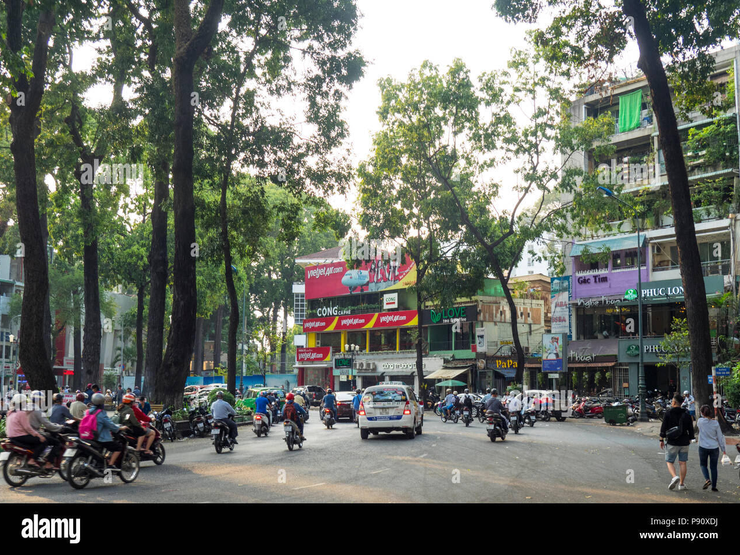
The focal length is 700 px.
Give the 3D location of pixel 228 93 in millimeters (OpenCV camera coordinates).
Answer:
(-5583, -7294, 27888)

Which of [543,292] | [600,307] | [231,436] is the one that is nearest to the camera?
[231,436]

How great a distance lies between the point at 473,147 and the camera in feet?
116

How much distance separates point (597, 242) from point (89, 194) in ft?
98.6

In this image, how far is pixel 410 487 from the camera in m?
11.5

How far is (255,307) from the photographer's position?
7887cm

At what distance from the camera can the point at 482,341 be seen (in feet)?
168

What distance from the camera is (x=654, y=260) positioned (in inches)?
1637

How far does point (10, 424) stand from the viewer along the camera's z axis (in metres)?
12.1

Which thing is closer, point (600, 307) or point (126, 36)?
point (126, 36)

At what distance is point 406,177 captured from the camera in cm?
4094

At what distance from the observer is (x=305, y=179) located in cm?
2944

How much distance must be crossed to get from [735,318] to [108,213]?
1089 inches

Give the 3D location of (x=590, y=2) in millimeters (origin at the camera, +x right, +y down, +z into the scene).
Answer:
(6803, -8477, 21737)

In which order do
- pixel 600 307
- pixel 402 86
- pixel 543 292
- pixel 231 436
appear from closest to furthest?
pixel 231 436, pixel 402 86, pixel 600 307, pixel 543 292

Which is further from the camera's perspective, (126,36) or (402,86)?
(402,86)

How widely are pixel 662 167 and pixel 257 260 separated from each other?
24.8m

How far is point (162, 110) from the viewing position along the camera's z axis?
24934 millimetres

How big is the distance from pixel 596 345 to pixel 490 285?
13.2 m

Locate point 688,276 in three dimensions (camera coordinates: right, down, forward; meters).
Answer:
(9.49, -0.03, 20.99)

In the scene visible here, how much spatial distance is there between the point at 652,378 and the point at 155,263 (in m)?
30.1

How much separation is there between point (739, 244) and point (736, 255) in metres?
0.62

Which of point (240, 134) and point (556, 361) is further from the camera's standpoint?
point (556, 361)
